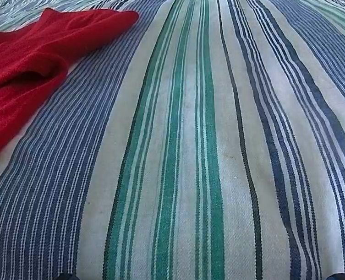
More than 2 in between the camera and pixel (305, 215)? yep
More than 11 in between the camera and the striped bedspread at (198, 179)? nope
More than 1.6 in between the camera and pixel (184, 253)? yep
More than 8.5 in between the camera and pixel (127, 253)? nope
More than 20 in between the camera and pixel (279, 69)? nope
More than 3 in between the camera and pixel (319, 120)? yep
